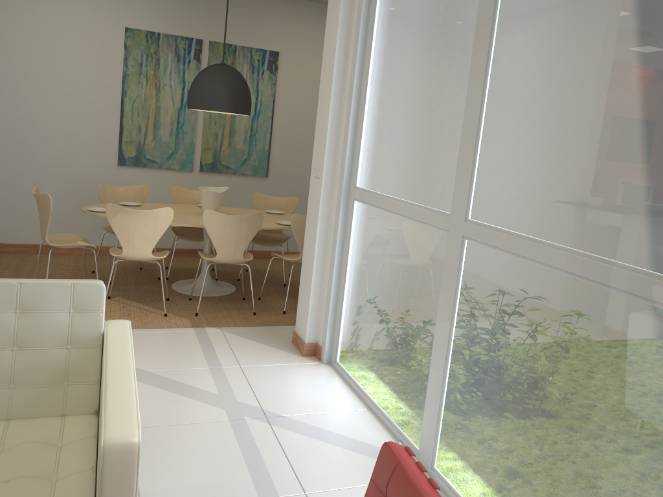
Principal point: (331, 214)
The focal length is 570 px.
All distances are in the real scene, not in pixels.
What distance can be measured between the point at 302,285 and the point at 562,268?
8.07 feet

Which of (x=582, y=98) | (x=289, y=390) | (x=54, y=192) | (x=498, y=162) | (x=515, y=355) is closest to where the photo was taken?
(x=582, y=98)

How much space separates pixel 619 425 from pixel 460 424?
2.95ft

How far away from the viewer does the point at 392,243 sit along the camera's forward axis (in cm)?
330

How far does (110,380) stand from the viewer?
1807 mm

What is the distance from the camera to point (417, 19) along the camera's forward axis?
3153 millimetres

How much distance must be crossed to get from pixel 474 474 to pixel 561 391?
2.26ft

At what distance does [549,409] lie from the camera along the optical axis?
6.87ft

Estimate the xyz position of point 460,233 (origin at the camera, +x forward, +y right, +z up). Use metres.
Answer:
(2.65, 0.60, -0.09)

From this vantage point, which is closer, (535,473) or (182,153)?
(535,473)

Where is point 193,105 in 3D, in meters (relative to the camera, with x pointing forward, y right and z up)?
(5.19, -1.25, 0.99)

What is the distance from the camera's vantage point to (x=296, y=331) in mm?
4340

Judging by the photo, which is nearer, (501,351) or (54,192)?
(501,351)

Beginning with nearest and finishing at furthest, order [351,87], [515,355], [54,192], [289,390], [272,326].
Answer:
1. [515,355]
2. [289,390]
3. [351,87]
4. [272,326]
5. [54,192]

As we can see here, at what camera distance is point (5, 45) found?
586 centimetres

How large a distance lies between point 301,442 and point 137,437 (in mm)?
1603

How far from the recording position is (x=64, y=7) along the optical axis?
236 inches

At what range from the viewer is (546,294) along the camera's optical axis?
2.13 metres

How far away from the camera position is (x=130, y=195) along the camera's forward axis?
5.86 m

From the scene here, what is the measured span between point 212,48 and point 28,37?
1.89 metres

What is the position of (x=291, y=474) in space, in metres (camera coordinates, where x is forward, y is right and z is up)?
(2.68, -0.19, -1.22)

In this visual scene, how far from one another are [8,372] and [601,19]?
96.0 inches

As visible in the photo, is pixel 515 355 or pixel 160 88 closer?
pixel 515 355
